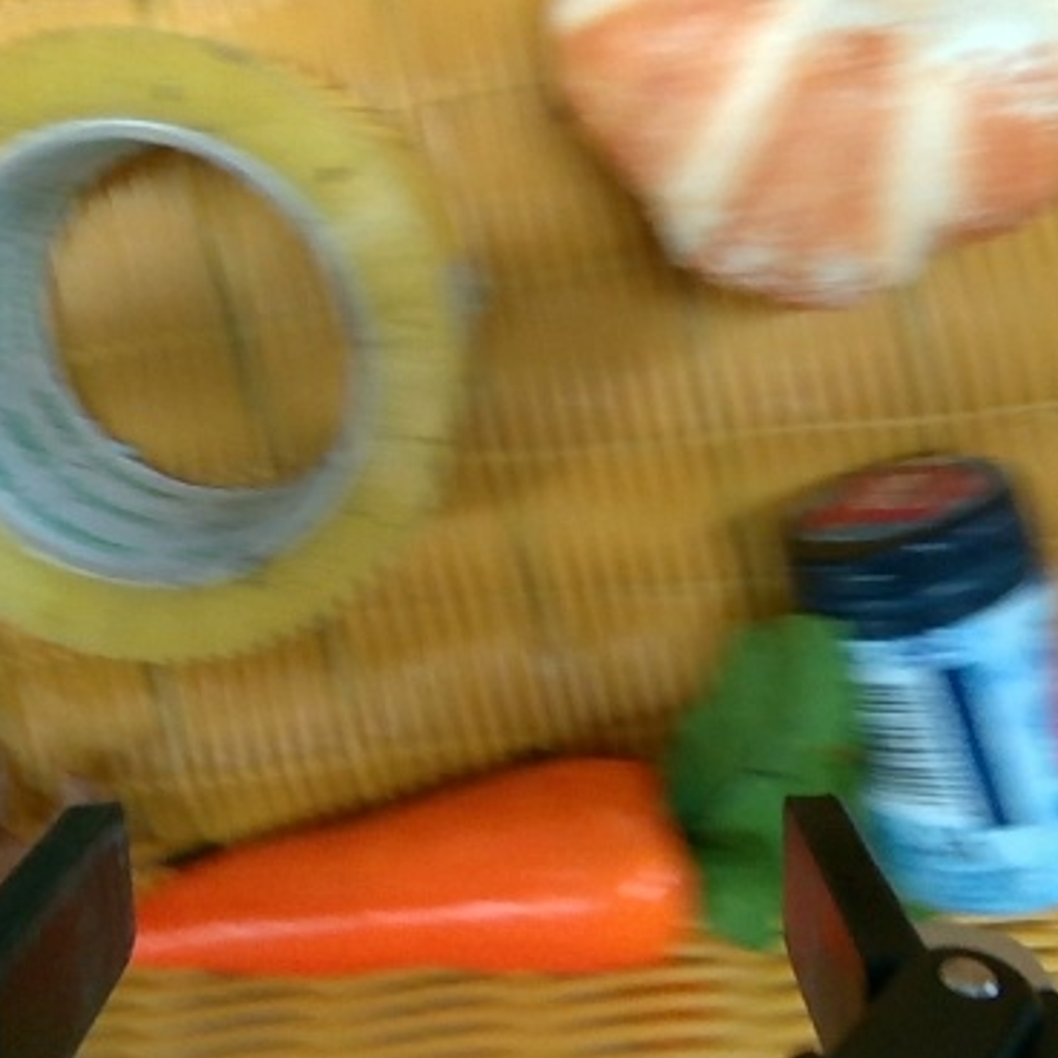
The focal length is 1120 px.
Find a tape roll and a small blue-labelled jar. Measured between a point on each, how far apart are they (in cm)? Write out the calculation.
Tape roll: at (107, 556), depth ≈ 21.0 cm
Small blue-labelled jar: at (990, 809), depth ≈ 20.5 cm
Gap across the image ≈ 17.2 cm
Depth gap = 21.0 - 20.5 = 0.5 cm
Total distance = √(gap across the image² + depth gap²) = √(17.2² + 0.5²) = 17.2 cm
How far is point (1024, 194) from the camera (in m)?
0.184
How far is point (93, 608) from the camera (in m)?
0.205
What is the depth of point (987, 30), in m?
0.177
